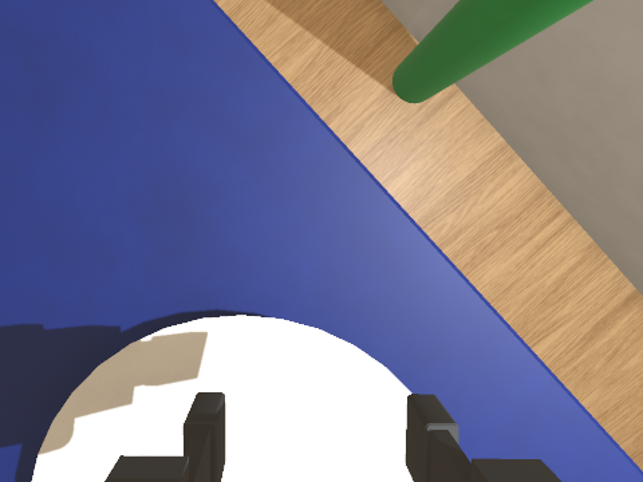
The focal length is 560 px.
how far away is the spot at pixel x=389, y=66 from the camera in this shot 112.4 centimetres.
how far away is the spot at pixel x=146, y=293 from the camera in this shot 28.3 centimetres.
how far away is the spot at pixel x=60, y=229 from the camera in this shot 27.7 centimetres.
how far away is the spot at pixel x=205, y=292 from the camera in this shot 28.4 centimetres.
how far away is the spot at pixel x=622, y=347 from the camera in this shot 121.5 centimetres.
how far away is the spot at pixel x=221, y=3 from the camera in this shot 109.2 centimetres.
